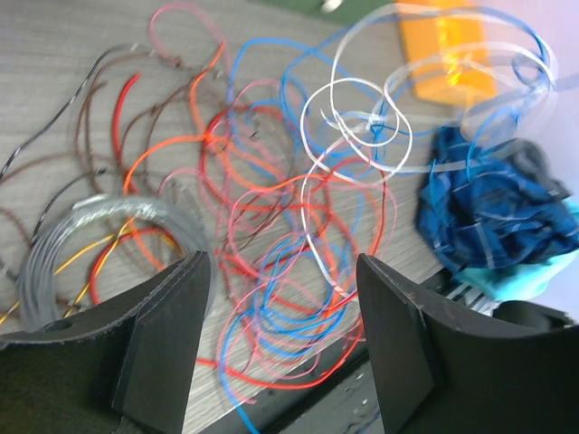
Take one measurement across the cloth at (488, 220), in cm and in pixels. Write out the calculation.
Physical size ≈ 20.1 cm
Edge pixels: (434, 252), (544, 188)
Apparent size = √((544 − 434)² + (252 − 188)²) = 127 px
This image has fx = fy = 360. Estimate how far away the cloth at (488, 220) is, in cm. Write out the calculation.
Depth = focal length × physical size / apparent size = 360 × 20.1 / 127 = 57.0 cm
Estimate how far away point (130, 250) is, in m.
0.245
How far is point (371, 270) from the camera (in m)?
0.122
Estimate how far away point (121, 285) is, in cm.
23.8
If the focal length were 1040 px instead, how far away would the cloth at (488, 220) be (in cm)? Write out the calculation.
Depth = focal length × physical size / apparent size = 1040 × 20.1 / 127 = 164.6 cm
